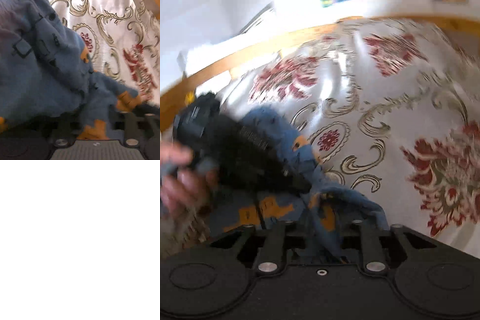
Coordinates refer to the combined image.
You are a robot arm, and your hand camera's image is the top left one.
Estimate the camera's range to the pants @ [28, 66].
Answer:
Roughly 9.6 cm from the viewpoint.
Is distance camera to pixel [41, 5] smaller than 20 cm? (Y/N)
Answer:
Y
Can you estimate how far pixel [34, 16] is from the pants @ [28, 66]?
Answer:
About 4.4 cm.
